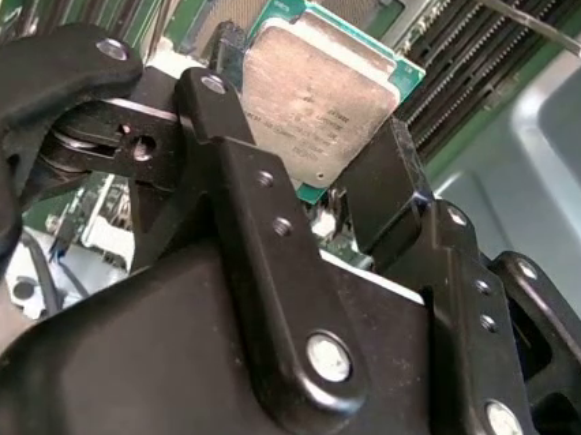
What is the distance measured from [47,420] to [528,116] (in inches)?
7.78

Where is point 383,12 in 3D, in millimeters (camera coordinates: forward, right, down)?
(183, 32, -70)

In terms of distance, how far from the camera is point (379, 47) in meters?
0.142

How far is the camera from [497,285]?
10.7 centimetres

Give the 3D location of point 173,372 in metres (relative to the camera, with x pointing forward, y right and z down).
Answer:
(0.062, -0.013, 0.018)

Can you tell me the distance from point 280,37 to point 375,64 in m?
0.028

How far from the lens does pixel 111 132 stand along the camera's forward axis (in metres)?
0.105

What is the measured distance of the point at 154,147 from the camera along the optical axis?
11.1 cm

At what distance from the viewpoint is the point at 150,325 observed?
66mm

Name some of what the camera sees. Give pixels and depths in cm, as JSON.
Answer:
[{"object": "thin metal lever", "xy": [505, 10], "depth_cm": 13.5}, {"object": "cpu", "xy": [322, 104], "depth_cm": 14.9}]

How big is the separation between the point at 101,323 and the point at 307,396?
2.5cm

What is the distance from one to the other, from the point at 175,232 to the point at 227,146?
0.061 feet

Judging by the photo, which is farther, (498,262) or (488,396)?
(498,262)

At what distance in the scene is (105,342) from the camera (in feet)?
0.198

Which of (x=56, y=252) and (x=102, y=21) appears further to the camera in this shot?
(x=56, y=252)

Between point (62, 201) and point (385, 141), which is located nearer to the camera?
point (385, 141)

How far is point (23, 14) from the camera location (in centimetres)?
17.4

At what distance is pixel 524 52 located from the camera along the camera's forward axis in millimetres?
194
